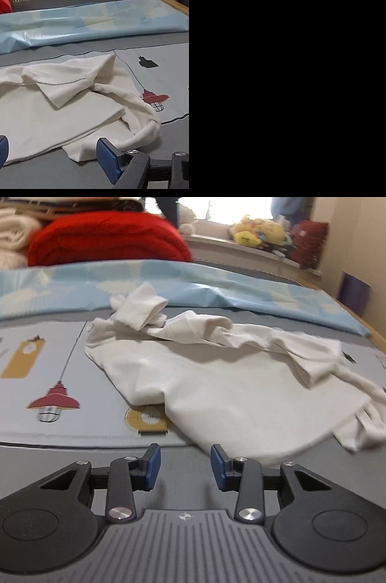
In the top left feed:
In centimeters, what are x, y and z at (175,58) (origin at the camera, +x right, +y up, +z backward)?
(24.9, 10.5, -62.2)

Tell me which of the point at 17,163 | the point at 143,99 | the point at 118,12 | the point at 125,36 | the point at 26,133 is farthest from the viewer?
the point at 118,12

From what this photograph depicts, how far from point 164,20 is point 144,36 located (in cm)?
16.5

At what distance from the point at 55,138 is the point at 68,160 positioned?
0.164 ft

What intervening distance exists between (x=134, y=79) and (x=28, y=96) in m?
0.26

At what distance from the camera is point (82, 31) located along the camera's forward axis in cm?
73.8

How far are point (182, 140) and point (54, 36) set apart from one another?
52.0cm

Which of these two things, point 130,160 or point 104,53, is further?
point 104,53

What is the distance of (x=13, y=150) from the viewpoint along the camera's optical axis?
0.34 m

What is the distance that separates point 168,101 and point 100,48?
29.3 cm

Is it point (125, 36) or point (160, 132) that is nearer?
point (160, 132)

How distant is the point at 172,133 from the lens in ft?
1.28

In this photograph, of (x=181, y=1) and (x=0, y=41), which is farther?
(x=181, y=1)

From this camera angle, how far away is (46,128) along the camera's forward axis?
39.3cm

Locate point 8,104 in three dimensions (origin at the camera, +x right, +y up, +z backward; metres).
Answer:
(-0.187, -0.023, -0.451)

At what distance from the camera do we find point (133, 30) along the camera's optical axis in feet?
2.46

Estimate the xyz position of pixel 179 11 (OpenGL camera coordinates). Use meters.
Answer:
(0.421, 0.380, -0.927)

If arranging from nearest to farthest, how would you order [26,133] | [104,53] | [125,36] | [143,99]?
[26,133], [143,99], [104,53], [125,36]

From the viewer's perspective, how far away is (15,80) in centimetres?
45.4

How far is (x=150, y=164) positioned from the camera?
9.1cm

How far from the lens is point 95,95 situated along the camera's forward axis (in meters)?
0.44

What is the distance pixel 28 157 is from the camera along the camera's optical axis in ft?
1.11

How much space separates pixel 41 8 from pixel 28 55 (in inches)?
20.44
